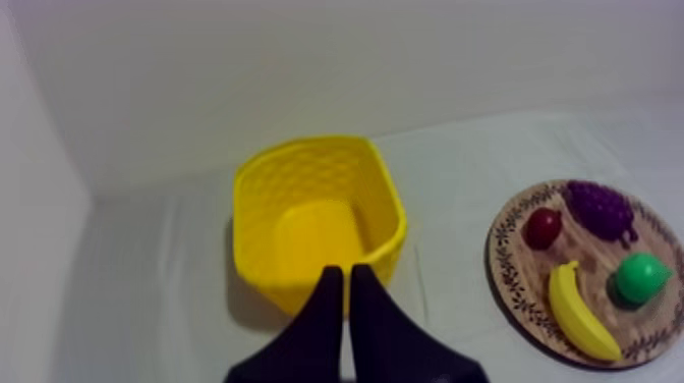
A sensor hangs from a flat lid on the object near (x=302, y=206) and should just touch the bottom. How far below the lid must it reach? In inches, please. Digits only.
5
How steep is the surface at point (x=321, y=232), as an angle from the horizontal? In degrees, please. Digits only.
2
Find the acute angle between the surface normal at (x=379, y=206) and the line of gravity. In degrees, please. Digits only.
80
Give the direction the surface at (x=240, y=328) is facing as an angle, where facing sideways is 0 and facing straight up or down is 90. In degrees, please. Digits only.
90
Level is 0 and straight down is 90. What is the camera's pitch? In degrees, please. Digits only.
43
